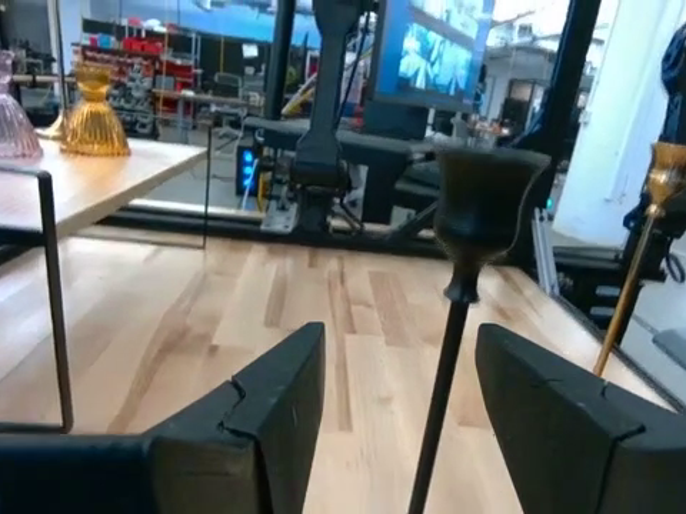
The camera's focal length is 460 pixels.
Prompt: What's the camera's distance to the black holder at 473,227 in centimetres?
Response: 12.8 cm

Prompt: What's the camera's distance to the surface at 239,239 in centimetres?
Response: 69.6 cm

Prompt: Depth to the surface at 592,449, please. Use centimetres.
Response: 6.1 cm

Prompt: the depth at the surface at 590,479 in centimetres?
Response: 6.1 cm

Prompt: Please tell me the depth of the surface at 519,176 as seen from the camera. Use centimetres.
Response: 12.1 cm

